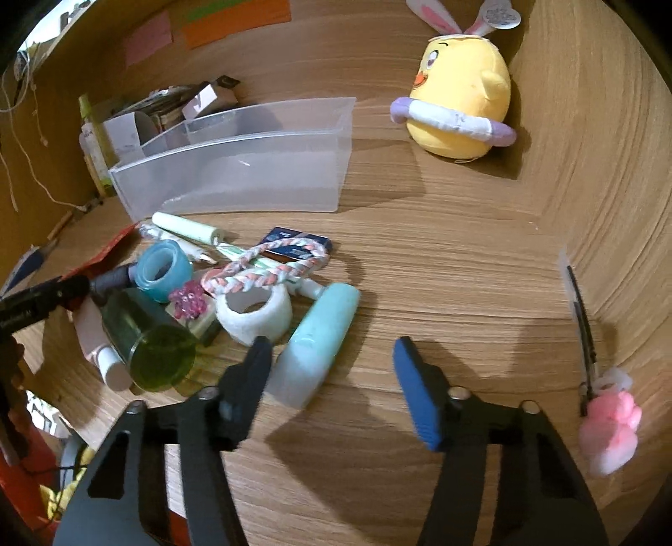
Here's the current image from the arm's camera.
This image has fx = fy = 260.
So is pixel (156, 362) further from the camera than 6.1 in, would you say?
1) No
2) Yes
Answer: 1
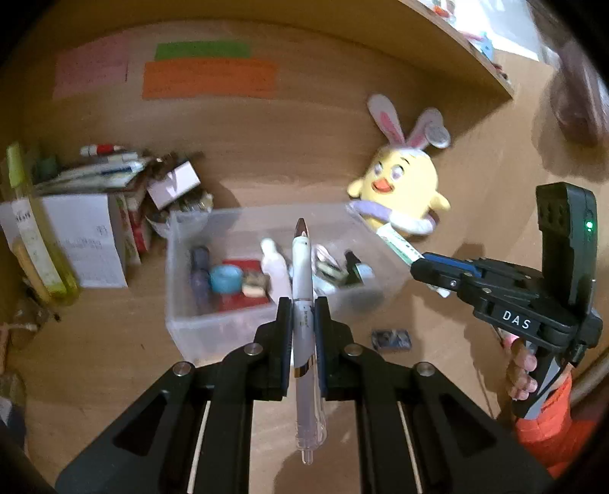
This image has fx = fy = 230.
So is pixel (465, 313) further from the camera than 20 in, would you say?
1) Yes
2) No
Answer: 2
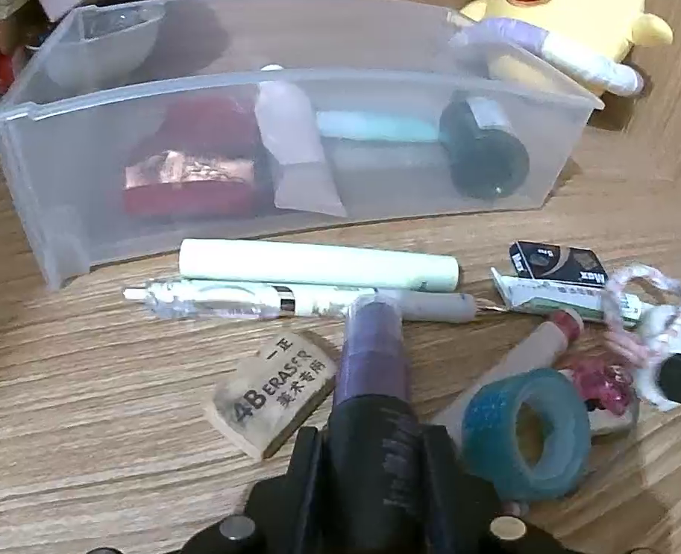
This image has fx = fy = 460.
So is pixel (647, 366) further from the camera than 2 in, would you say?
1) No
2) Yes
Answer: 2
